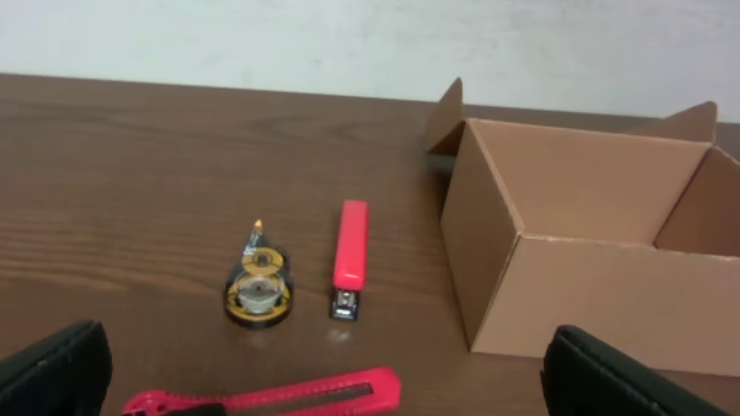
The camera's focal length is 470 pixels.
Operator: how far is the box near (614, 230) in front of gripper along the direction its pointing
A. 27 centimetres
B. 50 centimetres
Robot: A
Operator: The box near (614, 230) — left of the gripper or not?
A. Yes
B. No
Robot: B
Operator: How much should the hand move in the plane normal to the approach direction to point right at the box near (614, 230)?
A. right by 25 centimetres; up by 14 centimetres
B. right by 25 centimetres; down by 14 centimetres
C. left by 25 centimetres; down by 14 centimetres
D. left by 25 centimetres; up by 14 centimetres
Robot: B
